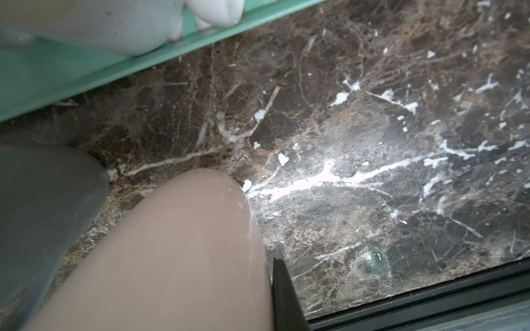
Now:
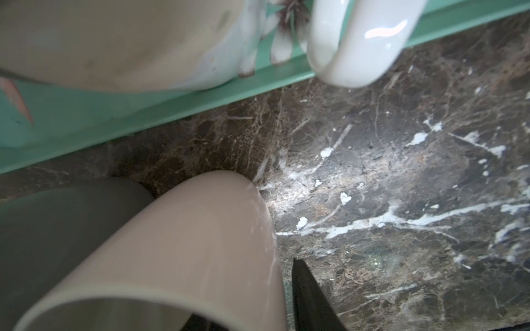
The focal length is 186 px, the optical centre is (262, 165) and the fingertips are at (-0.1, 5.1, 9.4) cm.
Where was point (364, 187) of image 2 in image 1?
[298, 147]
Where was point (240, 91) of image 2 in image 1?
[165, 52]
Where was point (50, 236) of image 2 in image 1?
out of view
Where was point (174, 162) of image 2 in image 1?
[119, 129]
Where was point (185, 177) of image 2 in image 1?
[131, 144]
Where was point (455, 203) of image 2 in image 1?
[383, 160]
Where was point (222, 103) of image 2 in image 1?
[150, 64]
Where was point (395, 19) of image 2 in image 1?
out of view
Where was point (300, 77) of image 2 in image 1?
[218, 37]
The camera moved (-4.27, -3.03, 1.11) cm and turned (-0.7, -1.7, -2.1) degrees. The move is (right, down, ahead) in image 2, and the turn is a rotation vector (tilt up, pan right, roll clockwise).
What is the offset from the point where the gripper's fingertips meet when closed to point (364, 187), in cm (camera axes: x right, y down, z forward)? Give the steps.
Match in image 1: (298, 147)
Lens distortion: small
Without the rotation = (298, 147) rotated by (0.7, 1.7, 2.1) degrees = (304, 146)
Disparity in x = 304 - 364 = -60 px
Pixels from centre = 304 - 262 = 42 px
Depth = (focal length × move right - pixels from centre × move ahead) / disparity = (186 × (-4.27) - 42 × 1.11) / (-60) = (-794.22 - 46.62) / (-60) = -840.84 / (-60) = 14.0 cm
Right of the camera ≈ 7.7 cm
Down from the camera ≈ 1.5 cm
From the fingertips = (right, down, depth) - fingertips = (7.7, 1.5, 14.0) - (-0.1, 5.1, 9.4) = (7.8, -3.6, 4.6) cm
Between the fingers? no
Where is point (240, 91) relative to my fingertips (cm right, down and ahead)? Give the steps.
Match in image 1: (165, 52)
Lens distortion: small
Without the rotation = (165, 52) rotated by (0.7, 1.7, 2.1) degrees = (175, 47)
Disparity in x = 175 - 240 = -65 px
Pixels from centre = 175 - 262 = -87 px
Depth = (focal length × move right - pixels from centre × move ahead) / disparity = (186 × (-4.27) - (-87) × 1.11) / (-65) = (-794.22 - (-96.57)) / (-65) = -697.65 / (-65) = 10.7 cm
Right of the camera ≈ -1.3 cm
Down from the camera ≈ -4.0 cm
From the fingertips = (right, down, depth) - fingertips = (-1.3, -4.0, 10.7) - (-0.1, 5.1, 9.4) = (-1.2, -9.1, 1.3) cm
Between the fingers? no
